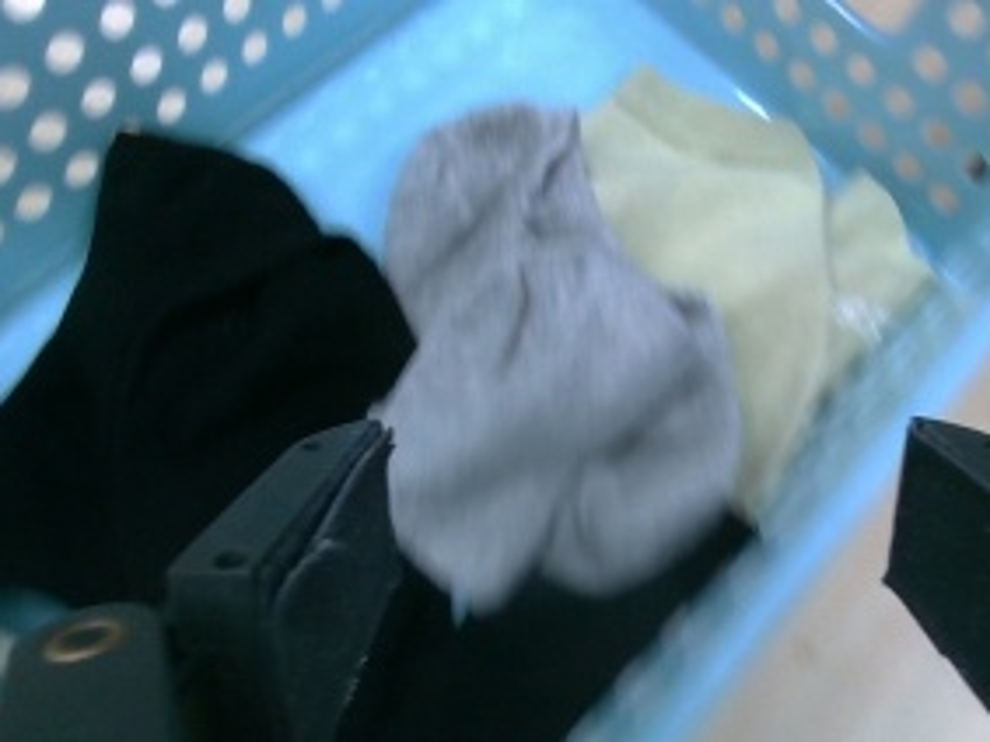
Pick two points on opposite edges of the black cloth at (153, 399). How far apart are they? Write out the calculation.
Actual span ≈ 11.7 cm
Edges: (22, 581), (295, 204)
Span in pixels = sqrt((295 - 22)^2 + (581 - 204)^2) = 465 px
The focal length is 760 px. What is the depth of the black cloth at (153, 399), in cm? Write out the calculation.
Distance from the camera = focal length * actual span / span in pixels = 760 * 11.7 / 465 = 19.1 cm
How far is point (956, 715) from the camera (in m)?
0.22
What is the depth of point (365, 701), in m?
0.19
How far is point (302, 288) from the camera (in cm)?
20.2
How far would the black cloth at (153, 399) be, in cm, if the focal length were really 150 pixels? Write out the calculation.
Distance from the camera = focal length * actual span / span in pixels = 150 * 11.7 / 465 = 3.8 cm
